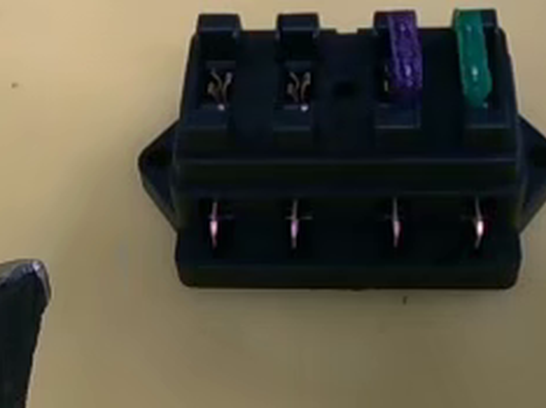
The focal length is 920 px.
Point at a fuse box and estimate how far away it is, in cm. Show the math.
Location: (351, 152)
Opposite edges: (350, 33), (350, 287)
Size in the image = 287 - 33 = 254 px
Real size ≈ 4.5 cm
Distance = focal length × real size / size in the image = 920 × 4.5 / 254 = 16.3 cm
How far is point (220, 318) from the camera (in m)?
0.160
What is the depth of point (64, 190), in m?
0.178
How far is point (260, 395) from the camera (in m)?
0.149
